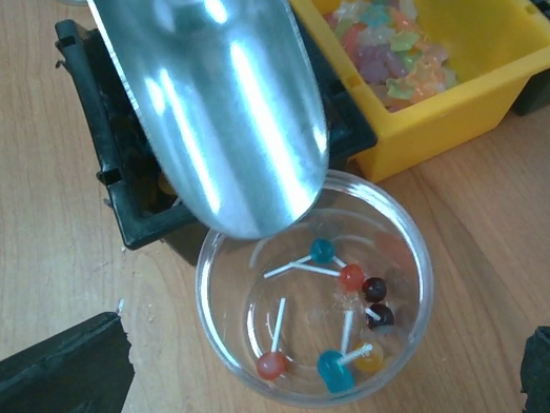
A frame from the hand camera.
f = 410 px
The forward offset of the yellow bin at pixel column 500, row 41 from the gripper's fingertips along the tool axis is 196 mm.
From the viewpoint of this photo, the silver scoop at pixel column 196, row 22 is 142 mm away.
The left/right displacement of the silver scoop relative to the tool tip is 47 mm left.
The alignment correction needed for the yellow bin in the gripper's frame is 102 mm right and 50 mm up.
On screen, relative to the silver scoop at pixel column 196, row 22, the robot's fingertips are lower.
